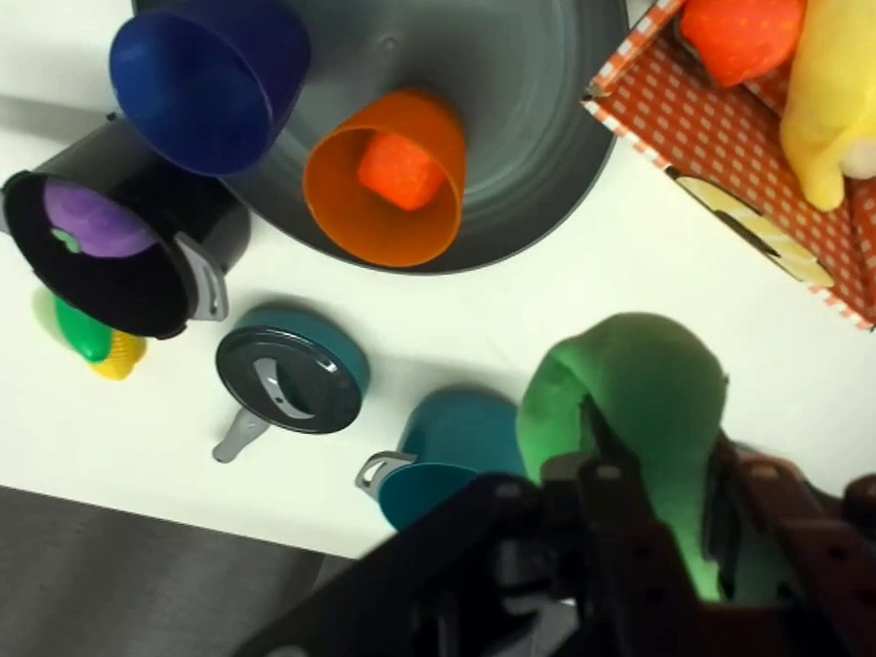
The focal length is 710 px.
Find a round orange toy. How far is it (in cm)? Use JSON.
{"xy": [402, 176], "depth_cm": 37.1}
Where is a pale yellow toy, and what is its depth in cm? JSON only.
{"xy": [867, 113], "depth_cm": 29.4}
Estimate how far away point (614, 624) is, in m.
0.084
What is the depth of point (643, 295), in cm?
47.2
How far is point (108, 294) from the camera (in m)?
0.441
